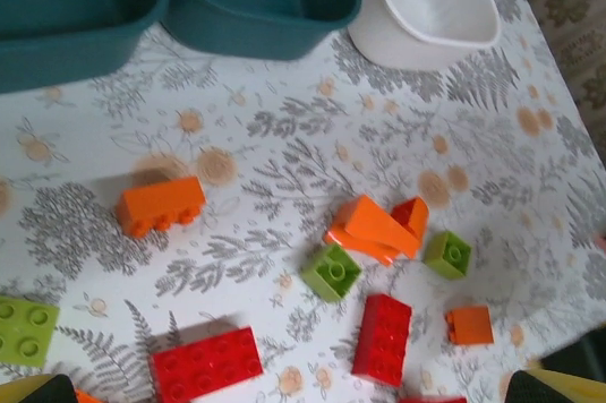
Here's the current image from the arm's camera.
Prompt: Which image direction, left or right, takes a centred tool toward the red brick located at 206,365?
a. left b. right
Response: a.

Prompt: Starting from the middle of the photo, should the arm slide left or right to touch the red brick located at 206,365?
a. left b. right
Response: a.

